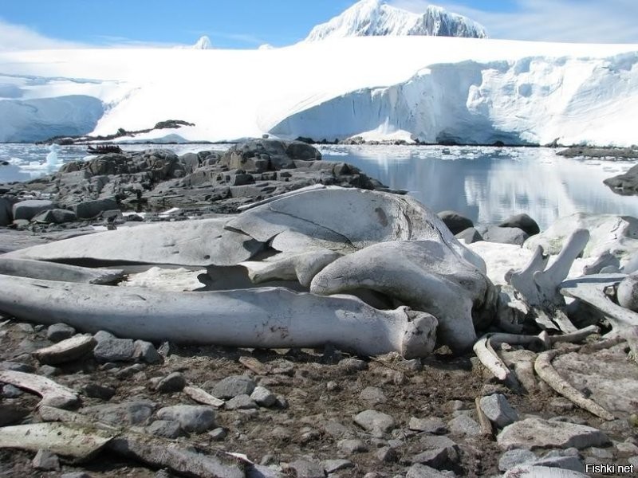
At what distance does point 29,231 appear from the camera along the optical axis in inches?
282

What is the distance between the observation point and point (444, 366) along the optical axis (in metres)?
2.63

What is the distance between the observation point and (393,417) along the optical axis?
6.92 ft

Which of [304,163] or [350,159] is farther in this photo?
[350,159]

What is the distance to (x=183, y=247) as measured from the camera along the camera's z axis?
3.45 meters

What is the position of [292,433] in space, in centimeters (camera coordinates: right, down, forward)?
(-8, 60, 195)

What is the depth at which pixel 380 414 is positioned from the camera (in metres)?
2.10

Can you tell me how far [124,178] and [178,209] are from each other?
14.7 feet

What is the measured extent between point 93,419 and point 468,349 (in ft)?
5.39

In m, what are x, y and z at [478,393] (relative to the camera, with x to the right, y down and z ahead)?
(0.60, 0.58, 2.35)

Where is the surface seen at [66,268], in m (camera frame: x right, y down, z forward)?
(-1.28, 0.15, 3.18)

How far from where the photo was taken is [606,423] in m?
2.16

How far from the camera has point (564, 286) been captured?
11.3 ft

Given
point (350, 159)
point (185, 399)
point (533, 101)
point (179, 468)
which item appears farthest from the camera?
point (533, 101)

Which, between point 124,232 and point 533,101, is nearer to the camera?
point 124,232

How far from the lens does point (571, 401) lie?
2.30 m

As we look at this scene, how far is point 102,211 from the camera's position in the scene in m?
9.25

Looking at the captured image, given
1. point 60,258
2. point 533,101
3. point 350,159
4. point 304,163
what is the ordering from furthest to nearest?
point 533,101 → point 350,159 → point 304,163 → point 60,258

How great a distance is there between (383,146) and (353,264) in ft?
102

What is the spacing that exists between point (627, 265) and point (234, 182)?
9575mm

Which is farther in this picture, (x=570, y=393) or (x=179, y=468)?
(x=570, y=393)

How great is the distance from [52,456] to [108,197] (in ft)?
30.4

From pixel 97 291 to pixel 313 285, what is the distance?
0.96m
